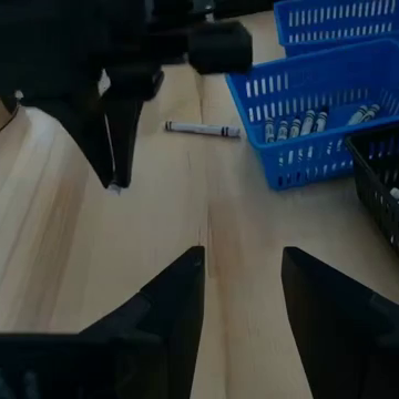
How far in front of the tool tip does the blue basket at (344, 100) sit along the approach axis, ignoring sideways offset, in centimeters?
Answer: 25.4 centimeters.
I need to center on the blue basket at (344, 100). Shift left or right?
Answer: Right.
